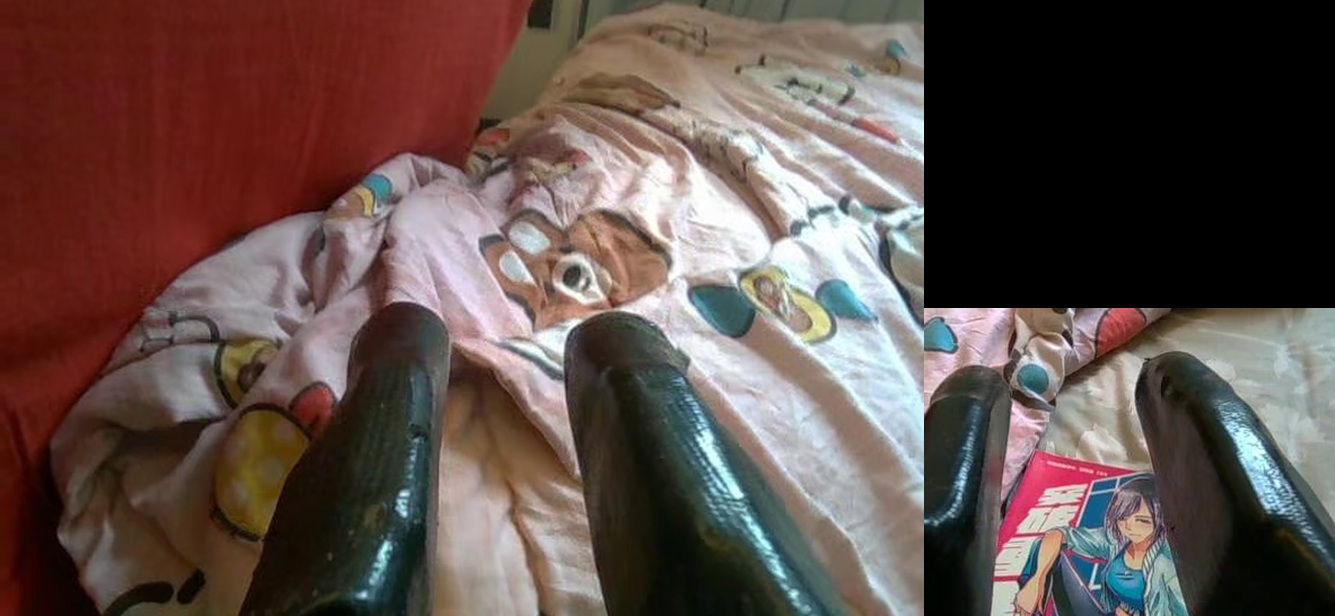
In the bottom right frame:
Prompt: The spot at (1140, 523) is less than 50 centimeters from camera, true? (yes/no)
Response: Yes

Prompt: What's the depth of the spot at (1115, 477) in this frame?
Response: 34.0 centimeters or so.

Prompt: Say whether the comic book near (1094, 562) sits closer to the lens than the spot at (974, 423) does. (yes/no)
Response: No

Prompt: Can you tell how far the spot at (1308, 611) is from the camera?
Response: Somewhere near 7.5 centimeters.

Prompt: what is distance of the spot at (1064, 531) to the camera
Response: It's 30.9 centimeters away.

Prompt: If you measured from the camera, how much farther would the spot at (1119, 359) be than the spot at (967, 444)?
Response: The gap is 36.4 centimeters.

